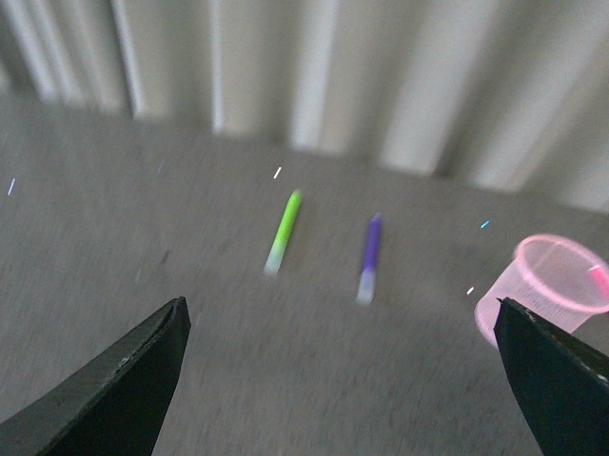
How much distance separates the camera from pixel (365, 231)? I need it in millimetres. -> 495 millimetres.
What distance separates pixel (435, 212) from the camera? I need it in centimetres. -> 54.2 centimetres.
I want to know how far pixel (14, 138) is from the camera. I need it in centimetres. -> 55.6 centimetres.
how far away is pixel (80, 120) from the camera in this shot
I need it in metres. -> 0.611 metres.
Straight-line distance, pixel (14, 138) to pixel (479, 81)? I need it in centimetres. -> 68.1 centimetres.
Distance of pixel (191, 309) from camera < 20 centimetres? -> Nope.
